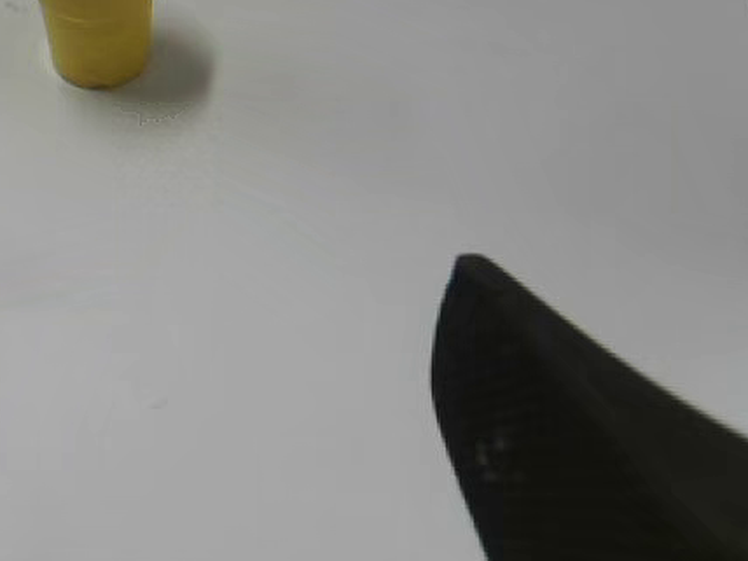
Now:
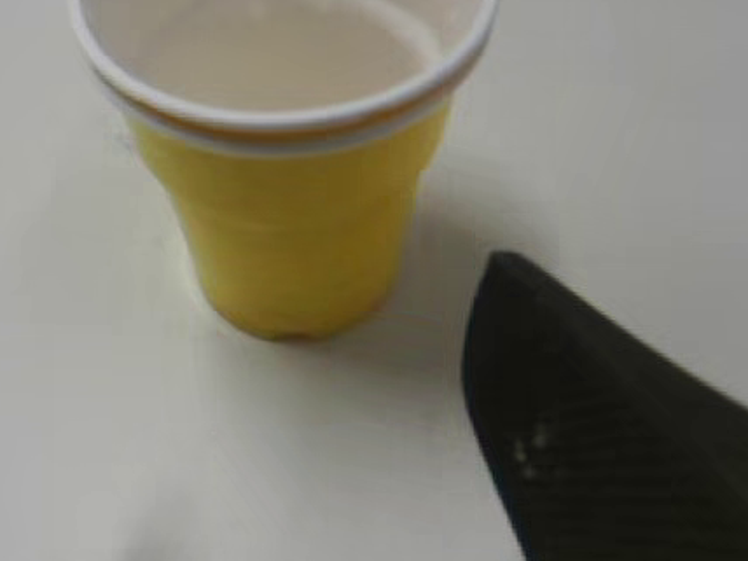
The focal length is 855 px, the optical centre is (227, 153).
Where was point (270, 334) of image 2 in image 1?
[89, 85]
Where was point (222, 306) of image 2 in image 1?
[66, 74]
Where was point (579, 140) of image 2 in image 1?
[234, 5]
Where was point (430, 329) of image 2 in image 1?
[160, 83]
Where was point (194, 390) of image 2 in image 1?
[54, 109]
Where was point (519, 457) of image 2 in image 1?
on the gripper
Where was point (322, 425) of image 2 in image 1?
[112, 119]
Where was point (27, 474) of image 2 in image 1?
out of view
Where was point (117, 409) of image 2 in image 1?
[18, 117]
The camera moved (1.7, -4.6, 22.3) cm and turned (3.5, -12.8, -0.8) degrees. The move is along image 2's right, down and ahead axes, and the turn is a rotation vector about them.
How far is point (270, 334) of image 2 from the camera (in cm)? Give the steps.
Match in image 1: (89, 85)
Lens distortion: small
Without the rotation = (89, 85) rotated by (-3.5, 12.8, 0.8) degrees = (282, 137)
Disparity in y = 137 - 334 = -197 px
Pixels from centre = 137 - 153 = -16 px
Depth = (focal length * move down - pixels from centre * move ahead) / disparity = (855 * (-4.6) - (-16) * 22.3) / (-197) = (-3933 - (-356.8)) / (-197) = -3576.2 / (-197) = 18.2 cm
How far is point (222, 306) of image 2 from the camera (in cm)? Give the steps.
Match in image 1: (66, 74)
Lens distortion: small
Without the rotation = (66, 74) rotated by (-3.5, 12.8, 0.8) degrees = (260, 127)
Disparity in y = 127 - 306 = -179 px
Pixels from centre = 127 - 153 = -26 px
Depth = (focal length * move down - pixels from centre * move ahead) / disparity = (855 * (-4.6) - (-26) * 22.3) / (-179) = (-3933 - (-579.8)) / (-179) = -3353.2 / (-179) = 18.7 cm
